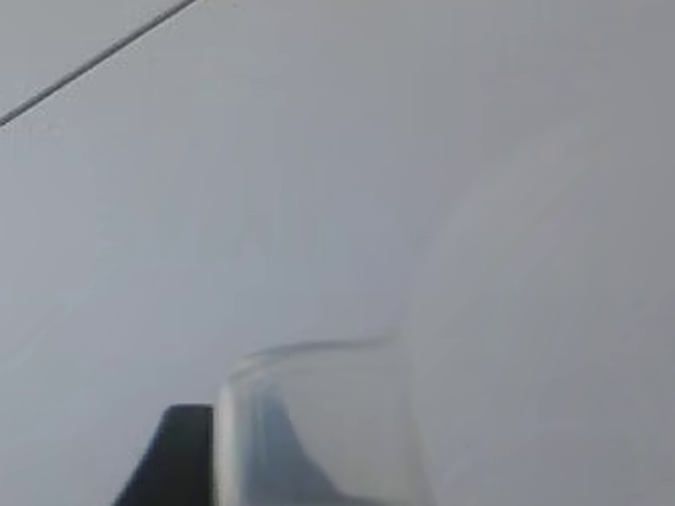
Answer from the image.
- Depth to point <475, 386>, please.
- Around 34.2 cm.
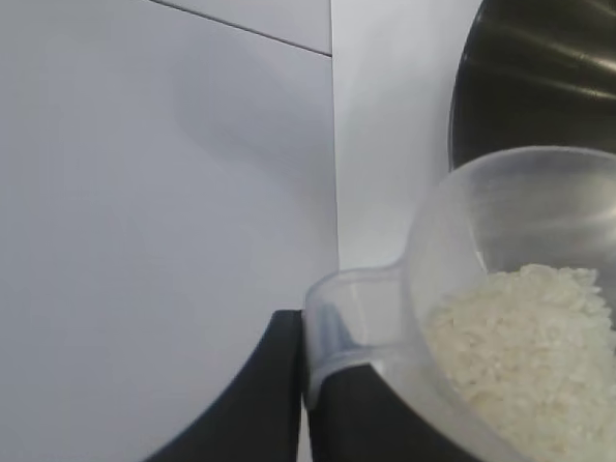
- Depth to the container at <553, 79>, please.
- Around 26.3 cm.
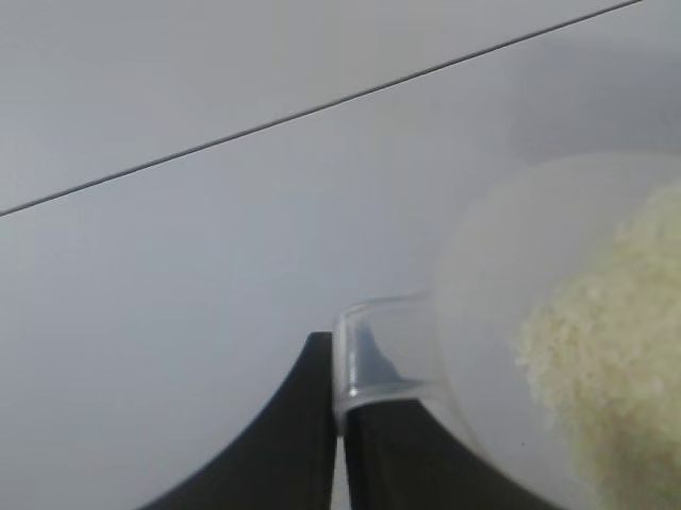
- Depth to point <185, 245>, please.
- Around 33.9 cm.
